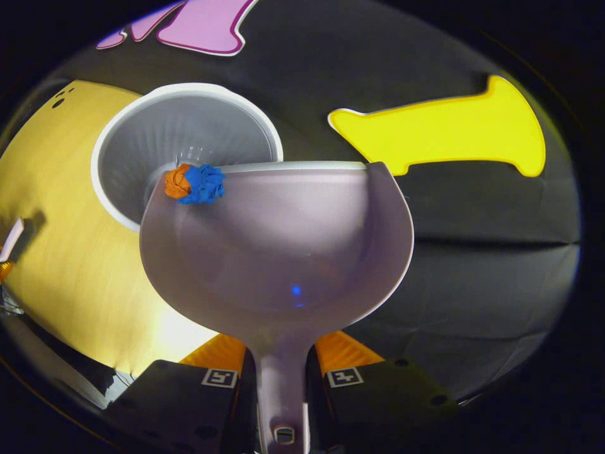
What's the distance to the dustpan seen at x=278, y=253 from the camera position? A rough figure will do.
The dustpan seen at x=278, y=253 sits about 7 inches away.
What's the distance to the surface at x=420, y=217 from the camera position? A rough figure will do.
The surface at x=420, y=217 sits about 16 inches away.
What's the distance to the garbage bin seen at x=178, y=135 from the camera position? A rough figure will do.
The garbage bin seen at x=178, y=135 sits about 10 inches away.
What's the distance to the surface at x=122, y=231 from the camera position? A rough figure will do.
The surface at x=122, y=231 sits about 12 inches away.
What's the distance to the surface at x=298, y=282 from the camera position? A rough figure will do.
The surface at x=298, y=282 sits about 6 inches away.
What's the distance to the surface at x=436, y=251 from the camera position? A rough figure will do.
The surface at x=436, y=251 sits about 17 inches away.
